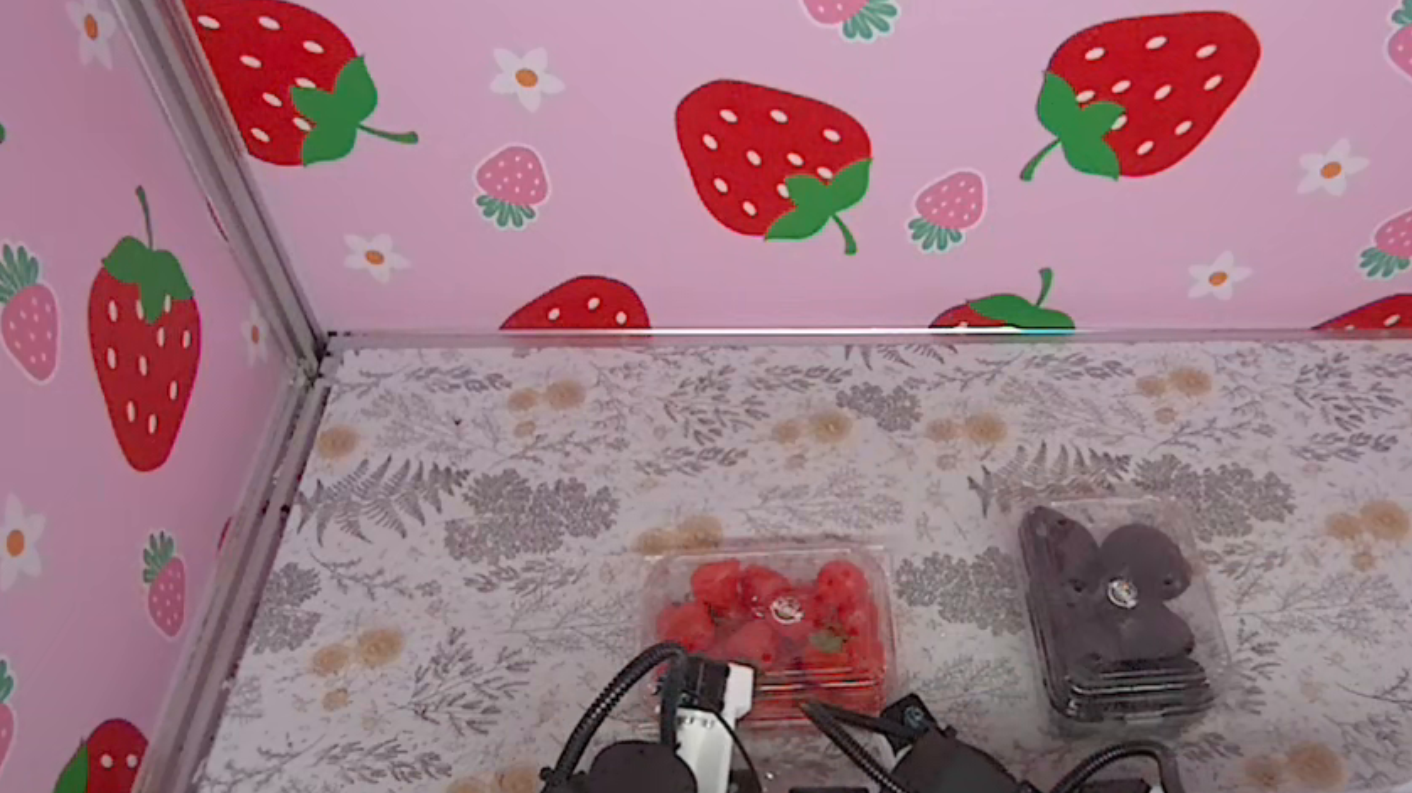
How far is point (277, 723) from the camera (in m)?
0.980
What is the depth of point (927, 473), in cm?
113.7
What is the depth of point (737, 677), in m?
0.743
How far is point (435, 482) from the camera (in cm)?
112.8
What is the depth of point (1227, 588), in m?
1.056
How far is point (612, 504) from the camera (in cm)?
111.2
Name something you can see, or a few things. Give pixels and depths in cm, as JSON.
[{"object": "clear box of dark berries", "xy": [1124, 635], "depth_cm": 95.6}]
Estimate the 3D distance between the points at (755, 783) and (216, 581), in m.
0.583
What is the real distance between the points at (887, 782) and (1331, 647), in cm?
51.0
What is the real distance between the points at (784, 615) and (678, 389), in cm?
34.9
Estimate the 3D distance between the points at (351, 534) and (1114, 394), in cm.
72.2
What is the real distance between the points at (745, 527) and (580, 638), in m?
0.175
